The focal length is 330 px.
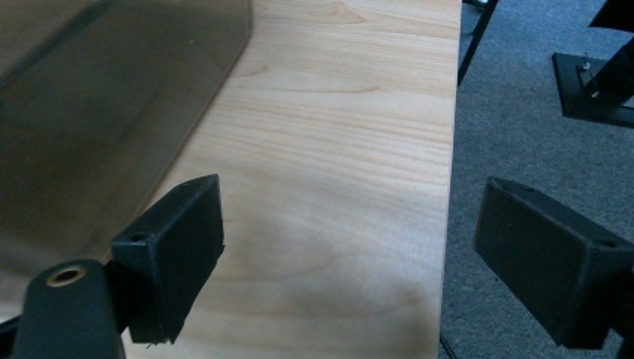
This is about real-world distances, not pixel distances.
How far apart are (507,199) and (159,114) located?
162mm

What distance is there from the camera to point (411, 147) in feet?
0.517

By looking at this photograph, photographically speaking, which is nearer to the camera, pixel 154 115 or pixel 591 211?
pixel 154 115

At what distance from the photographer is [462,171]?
864 mm

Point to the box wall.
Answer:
(96, 118)

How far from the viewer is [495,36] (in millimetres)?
1171

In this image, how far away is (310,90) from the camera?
7.03 inches

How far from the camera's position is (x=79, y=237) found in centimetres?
13.1

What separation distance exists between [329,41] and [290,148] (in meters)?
0.086

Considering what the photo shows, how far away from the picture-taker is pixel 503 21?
1.218m

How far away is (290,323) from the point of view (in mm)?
116

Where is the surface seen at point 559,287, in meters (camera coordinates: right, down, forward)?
(0.049, 0.022, 0.065)

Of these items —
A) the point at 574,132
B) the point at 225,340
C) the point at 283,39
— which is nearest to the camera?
the point at 225,340

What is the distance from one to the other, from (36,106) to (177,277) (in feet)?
0.554

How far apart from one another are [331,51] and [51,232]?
0.167 m

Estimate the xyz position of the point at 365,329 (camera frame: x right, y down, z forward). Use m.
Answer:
(0.017, 0.054, 0.115)

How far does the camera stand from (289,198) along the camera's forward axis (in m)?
0.143

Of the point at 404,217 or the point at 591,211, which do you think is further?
the point at 591,211
